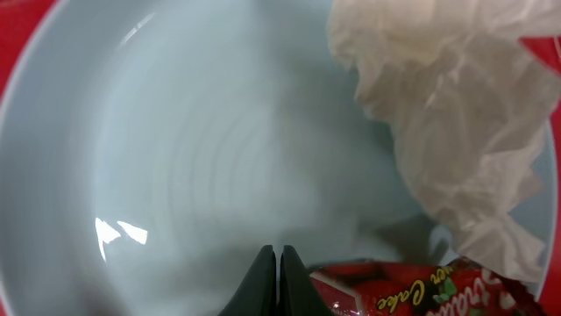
What move in the plane at right angles to the fingers makes the tool tip face the red wrapper head-on? No need to be exact.

Right 30 mm; down 7 mm

